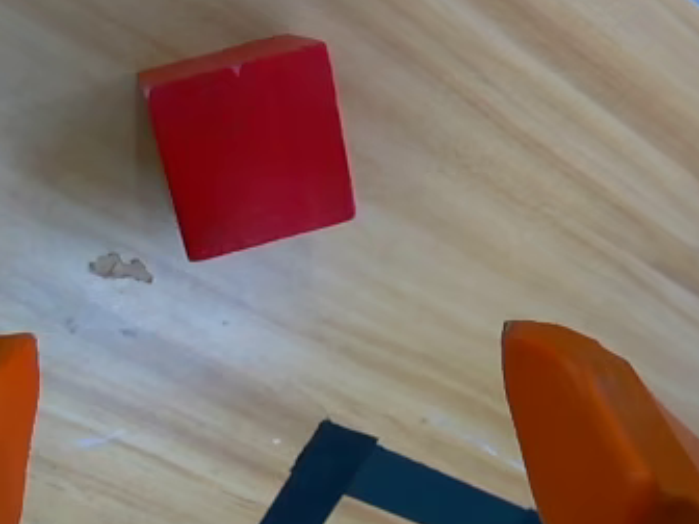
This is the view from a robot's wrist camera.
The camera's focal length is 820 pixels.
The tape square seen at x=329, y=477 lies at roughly 26 cm from the camera.
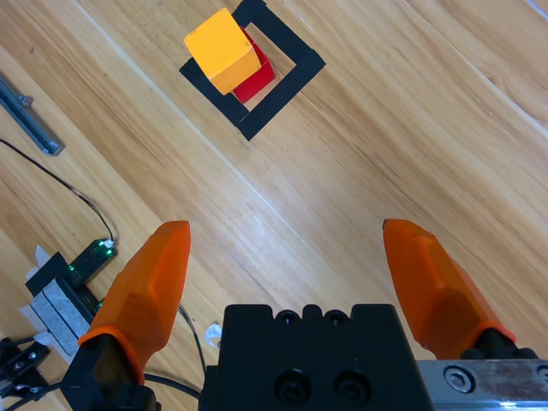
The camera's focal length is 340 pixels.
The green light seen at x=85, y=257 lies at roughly 34 cm from the camera.
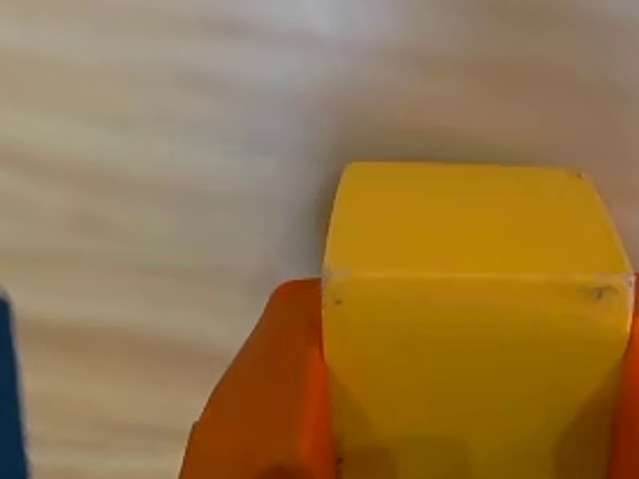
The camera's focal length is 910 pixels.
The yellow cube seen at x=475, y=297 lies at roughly 12 cm from the camera.
